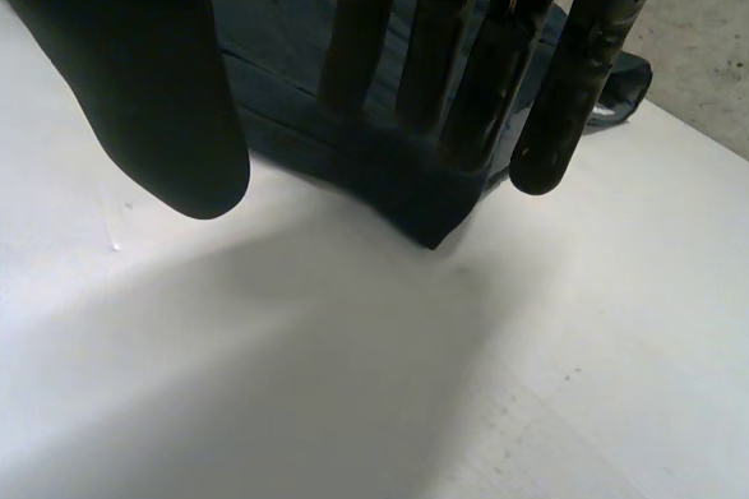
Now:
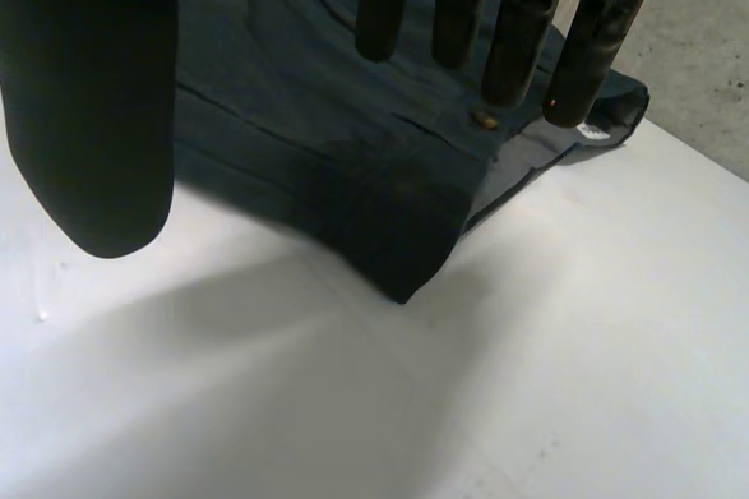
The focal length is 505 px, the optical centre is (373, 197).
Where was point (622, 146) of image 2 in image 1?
[625, 122]
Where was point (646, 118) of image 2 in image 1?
[647, 98]
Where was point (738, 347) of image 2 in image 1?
[741, 299]
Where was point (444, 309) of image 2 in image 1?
[469, 256]
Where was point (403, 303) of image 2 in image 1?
[433, 248]
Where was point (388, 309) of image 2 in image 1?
[419, 254]
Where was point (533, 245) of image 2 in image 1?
[547, 205]
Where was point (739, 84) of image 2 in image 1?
[738, 64]
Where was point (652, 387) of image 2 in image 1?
[663, 329]
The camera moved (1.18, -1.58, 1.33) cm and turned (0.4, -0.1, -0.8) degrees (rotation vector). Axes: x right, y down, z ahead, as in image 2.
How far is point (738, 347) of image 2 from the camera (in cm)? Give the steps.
Match in image 1: (741, 299)
Lens distortion: small
Without the rotation = (741, 299) rotated by (-0.4, 0.1, 0.8) degrees = (741, 308)
Shift in y = 308 - 347 = -39 px
Pixels from centre = 308 - 197 = 111 px
Depth = (focal length · move down - pixels from centre · move ahead) / shift = (505 · (-1.58) - 111 · 1.33) / (-39) = (-797.9 - 147.63) / (-39) = -945.53 / (-39) = 24.2 cm
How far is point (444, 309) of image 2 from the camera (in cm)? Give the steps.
Match in image 1: (469, 256)
Lens distortion: small
Without the rotation = (469, 256) rotated by (-0.4, 0.1, 0.8) degrees = (469, 261)
Shift in y = 261 - 309 = -48 px
Pixels from centre = 261 - 197 = 64 px
Depth = (focal length · move down - pixels from centre · move ahead) / shift = (505 · (-1.58) - 64 · 1.33) / (-48) = (-797.9 - 85.12) / (-48) = -883.02 / (-48) = 18.4 cm
